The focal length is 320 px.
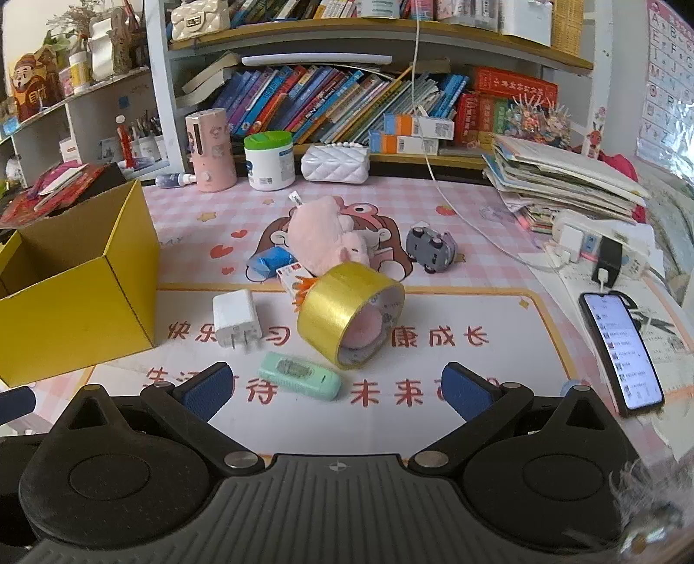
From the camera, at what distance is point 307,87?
1.980 ft

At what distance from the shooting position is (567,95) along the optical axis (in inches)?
21.67

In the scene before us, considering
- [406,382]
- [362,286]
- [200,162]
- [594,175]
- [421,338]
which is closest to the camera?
[362,286]

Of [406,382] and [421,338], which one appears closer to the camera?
[406,382]

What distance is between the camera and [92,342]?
259mm

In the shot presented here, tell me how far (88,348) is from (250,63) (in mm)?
600

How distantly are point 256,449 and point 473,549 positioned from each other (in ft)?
0.736

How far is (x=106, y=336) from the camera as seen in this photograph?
26.4 cm

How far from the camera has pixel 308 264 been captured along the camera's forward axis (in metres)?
0.359

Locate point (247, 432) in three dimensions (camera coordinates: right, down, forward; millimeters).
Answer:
(-70, 114, 234)

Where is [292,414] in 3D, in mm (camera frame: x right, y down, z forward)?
(-35, 102, 247)

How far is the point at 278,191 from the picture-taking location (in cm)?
58.1

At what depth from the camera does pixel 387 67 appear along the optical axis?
0.589 m

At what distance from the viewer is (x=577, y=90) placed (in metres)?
0.503

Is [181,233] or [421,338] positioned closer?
[421,338]

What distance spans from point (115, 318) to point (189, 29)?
0.590 meters

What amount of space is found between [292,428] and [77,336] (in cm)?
23.4

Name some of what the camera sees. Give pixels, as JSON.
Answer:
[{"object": "tabletop", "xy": [434, 373]}]
